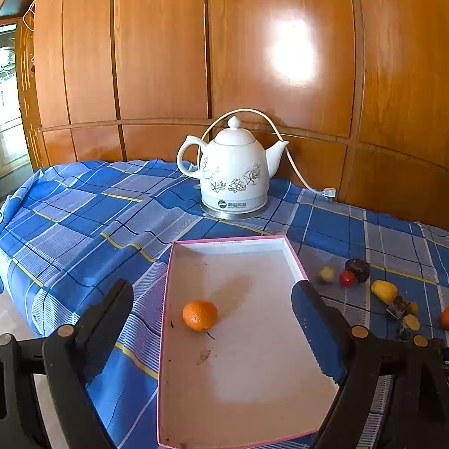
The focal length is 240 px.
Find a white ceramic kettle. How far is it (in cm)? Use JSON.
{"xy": [236, 170], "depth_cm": 44.0}
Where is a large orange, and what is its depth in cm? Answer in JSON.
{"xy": [199, 314], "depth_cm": 25.0}
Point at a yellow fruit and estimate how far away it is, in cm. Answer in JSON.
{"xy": [383, 289], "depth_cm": 27.7}
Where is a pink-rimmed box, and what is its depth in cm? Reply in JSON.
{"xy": [251, 383], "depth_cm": 20.5}
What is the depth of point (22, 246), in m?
0.414
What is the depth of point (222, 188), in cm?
45.9
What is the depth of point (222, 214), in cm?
49.1
